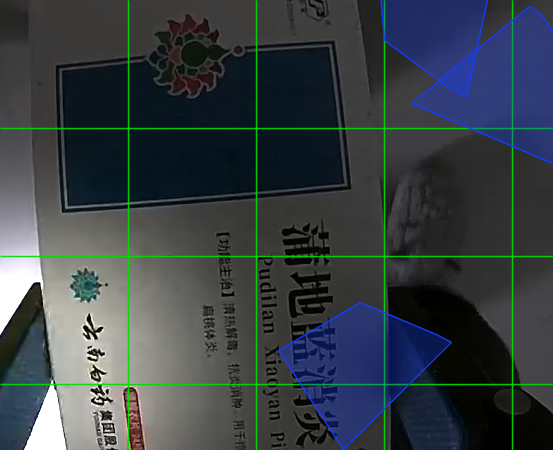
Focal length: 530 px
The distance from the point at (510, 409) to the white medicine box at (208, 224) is 64 millimeters.
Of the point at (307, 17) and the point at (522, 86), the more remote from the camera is the point at (522, 86).
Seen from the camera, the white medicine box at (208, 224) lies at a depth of 101 millimeters.
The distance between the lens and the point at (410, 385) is 98 millimeters.
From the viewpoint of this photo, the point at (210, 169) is 101 millimeters away.
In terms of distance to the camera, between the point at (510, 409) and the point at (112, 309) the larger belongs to the point at (112, 309).
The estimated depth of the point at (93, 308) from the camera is 99 millimeters.
